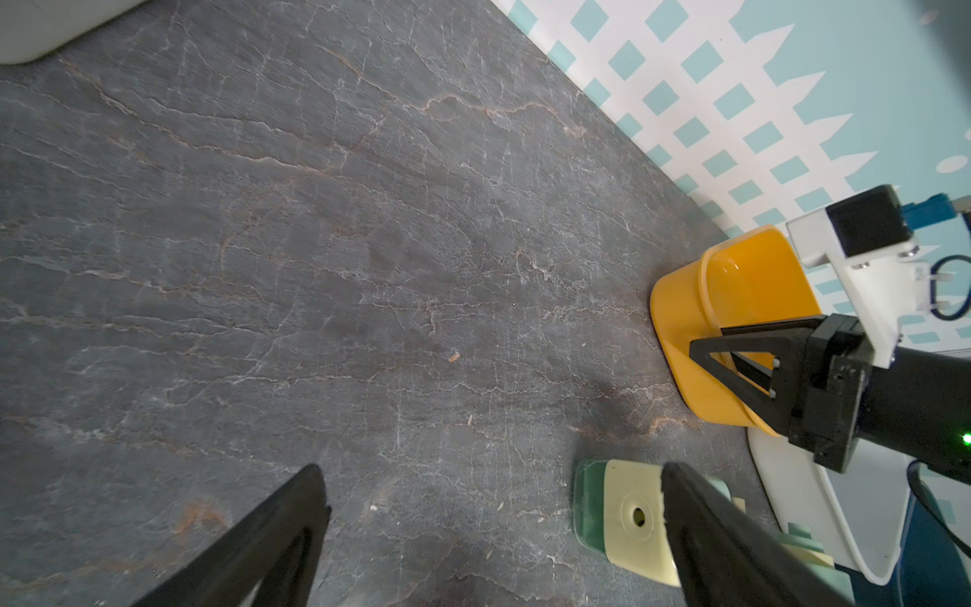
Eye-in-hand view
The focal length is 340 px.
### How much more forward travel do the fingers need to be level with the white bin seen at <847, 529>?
About 11.6 centimeters.

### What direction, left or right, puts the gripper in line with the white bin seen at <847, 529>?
Should be right.

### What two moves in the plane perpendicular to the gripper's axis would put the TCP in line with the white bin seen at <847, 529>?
Move the gripper 31.7 centimeters to the right and 22.1 centimeters down.

